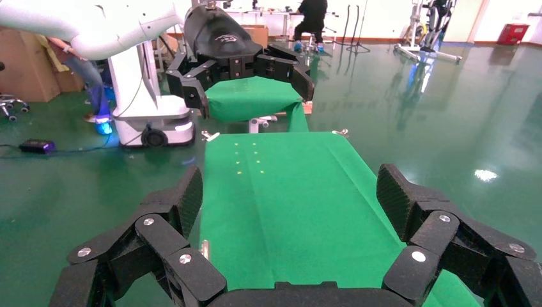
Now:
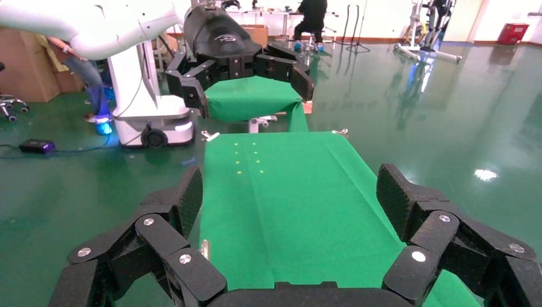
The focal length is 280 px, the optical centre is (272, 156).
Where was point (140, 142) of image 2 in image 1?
[140, 142]
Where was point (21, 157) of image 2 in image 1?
[21, 157]
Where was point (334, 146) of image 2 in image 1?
[334, 146]
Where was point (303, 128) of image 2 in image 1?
[303, 129]
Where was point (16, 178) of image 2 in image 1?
[17, 177]
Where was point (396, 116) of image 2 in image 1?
[396, 117]
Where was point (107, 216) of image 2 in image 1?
[107, 216]
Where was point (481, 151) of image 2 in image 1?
[481, 152]
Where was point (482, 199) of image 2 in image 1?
[482, 199]
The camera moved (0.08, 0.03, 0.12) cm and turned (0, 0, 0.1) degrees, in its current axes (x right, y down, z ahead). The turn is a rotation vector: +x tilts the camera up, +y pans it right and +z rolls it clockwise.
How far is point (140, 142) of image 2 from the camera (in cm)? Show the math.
In image 1: (140, 142)
Lens distortion: small
With the camera's turn undone = (140, 142) rotated by (0, 0, -0.1) degrees = (140, 142)
Parallax in x = 140 - 140 = 0 px, too small to triangulate
Depth by eye: about 190.4 cm
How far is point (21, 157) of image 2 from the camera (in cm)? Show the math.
In image 1: (21, 157)
Lens distortion: small
With the camera's turn undone = (21, 157) rotated by (0, 0, -0.1) degrees = (21, 157)
Parallax in x = 21 - 21 = 0 px, too small to triangulate
Depth by eye: about 187.7 cm
